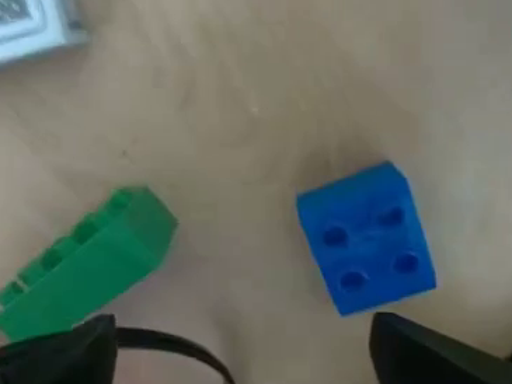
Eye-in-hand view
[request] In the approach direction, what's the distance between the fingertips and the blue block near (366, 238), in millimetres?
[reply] I'd say 36 mm.
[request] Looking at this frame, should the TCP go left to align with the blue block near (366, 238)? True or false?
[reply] false
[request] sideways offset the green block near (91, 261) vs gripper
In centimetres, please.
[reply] Roughly 4.4 cm to the left.
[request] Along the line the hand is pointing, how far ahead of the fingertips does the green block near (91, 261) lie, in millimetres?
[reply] 37 mm ahead.
